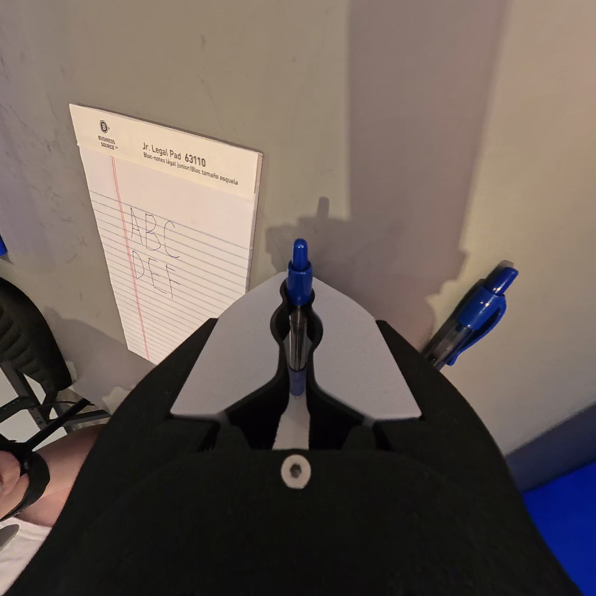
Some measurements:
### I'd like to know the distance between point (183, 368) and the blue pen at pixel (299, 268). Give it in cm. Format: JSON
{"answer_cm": 5}

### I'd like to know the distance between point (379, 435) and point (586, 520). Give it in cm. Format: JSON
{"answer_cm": 15}

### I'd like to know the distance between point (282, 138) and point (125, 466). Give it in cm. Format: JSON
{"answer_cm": 13}

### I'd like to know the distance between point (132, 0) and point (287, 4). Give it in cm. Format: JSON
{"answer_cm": 8}

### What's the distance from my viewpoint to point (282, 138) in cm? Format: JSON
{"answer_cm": 12}

